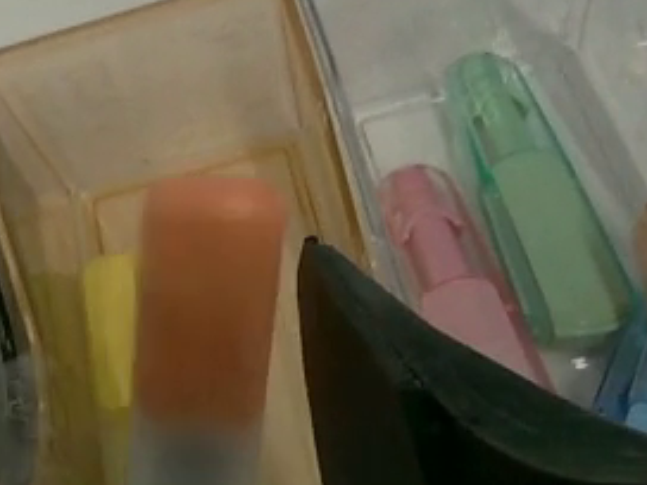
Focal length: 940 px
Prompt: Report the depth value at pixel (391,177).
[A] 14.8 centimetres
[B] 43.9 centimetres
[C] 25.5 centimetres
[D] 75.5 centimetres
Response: [C]

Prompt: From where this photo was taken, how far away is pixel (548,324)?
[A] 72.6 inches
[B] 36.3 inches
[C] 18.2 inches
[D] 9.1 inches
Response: [D]

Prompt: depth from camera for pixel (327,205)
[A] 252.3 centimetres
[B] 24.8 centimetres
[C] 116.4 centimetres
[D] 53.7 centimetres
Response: [B]

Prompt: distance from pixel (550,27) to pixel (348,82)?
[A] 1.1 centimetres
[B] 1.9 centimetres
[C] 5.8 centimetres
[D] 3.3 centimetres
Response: [C]

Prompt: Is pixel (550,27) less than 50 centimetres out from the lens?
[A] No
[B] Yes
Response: [B]

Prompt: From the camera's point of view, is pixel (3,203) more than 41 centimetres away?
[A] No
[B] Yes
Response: [A]

